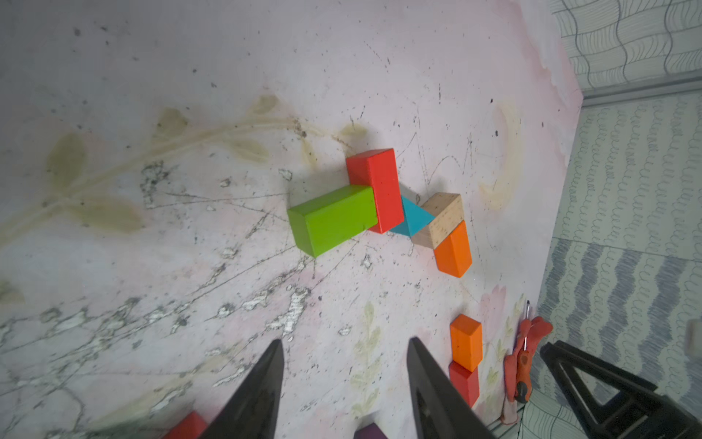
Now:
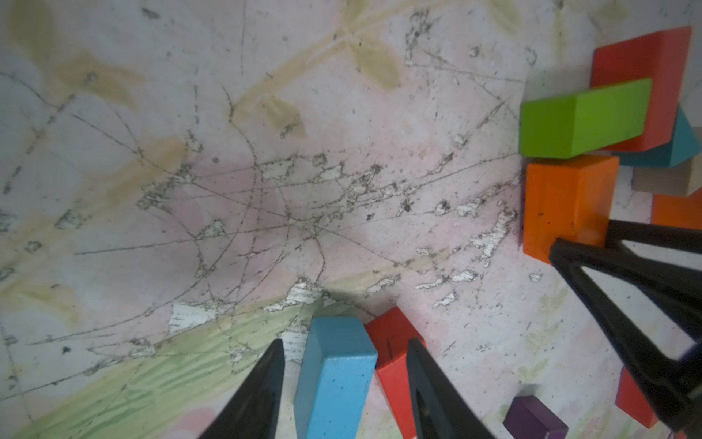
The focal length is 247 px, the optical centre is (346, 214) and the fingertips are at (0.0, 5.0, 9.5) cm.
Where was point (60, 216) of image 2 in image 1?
out of view
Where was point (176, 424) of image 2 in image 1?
out of view
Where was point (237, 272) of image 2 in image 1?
out of view
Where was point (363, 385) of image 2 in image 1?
out of view
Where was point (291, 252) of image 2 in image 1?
[29, 413]
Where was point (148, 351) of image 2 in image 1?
out of view
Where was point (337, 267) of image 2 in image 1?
[103, 403]
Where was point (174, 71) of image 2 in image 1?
out of view
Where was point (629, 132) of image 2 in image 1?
[366, 225]
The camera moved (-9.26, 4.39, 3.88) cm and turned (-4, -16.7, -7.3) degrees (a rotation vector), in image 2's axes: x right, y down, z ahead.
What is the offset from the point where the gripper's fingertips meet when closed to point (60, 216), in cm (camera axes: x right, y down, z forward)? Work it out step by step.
Same point in image 1: out of view, so can't triangulate
Depth ≈ 9.2 cm
Right of the camera = (x − centre x) × depth ÷ focal length = (60 − 346) × 9.2 ÷ 247 = -10.7 cm
Down from the camera = (y − centre y) × depth ÷ focal length = (216 − 214) × 9.2 ÷ 247 = 0.1 cm
From the fingertips = (right, down, depth) − fingertips = (-10.7, 0.1, 9.2) − (0.0, 5.0, 9.5) = (-10.7, -4.9, -0.3) cm
If I closed now, would that point be between the fingertips? no
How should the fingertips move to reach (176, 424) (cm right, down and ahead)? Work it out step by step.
Same point in image 1: out of view, so can't triangulate
Depth ≈ 12.6 cm
Right of the camera ≈ -8.7 cm
Down from the camera ≈ 10.1 cm
From the fingertips = (right, down, depth) − fingertips = (-8.7, 10.1, 12.6) − (0.0, 5.0, 9.5) = (-8.7, 5.1, 3.1) cm
If I closed now, would that point be between the fingertips? no
